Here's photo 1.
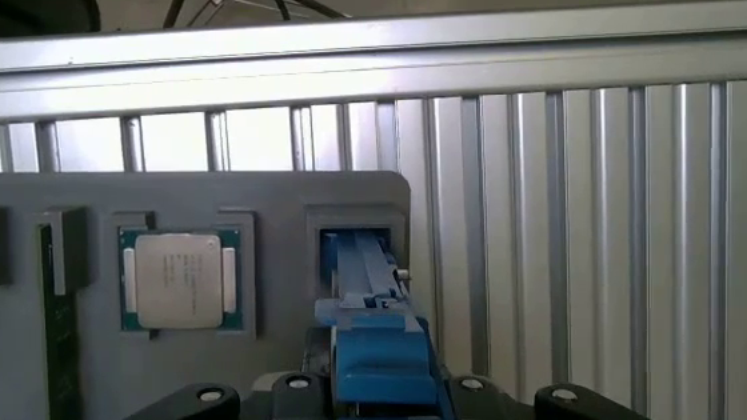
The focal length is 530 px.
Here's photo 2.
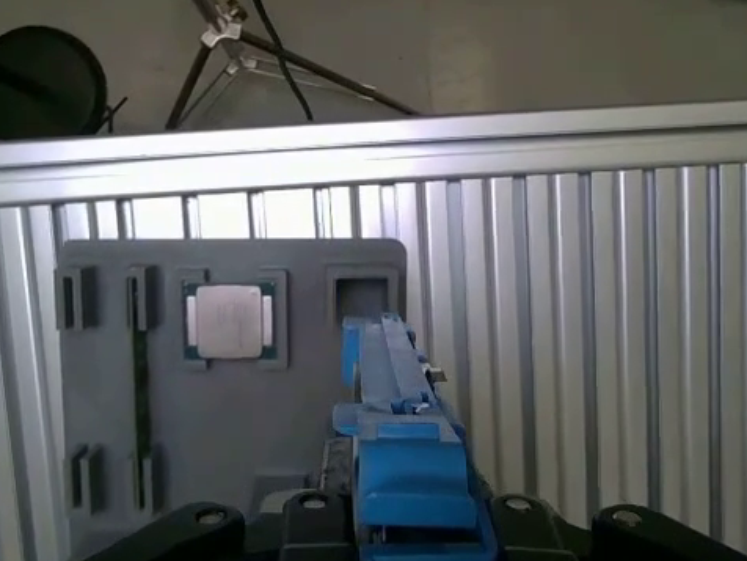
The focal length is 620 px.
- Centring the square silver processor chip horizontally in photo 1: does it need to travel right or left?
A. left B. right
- B
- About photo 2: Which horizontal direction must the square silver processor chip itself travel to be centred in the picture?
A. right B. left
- A
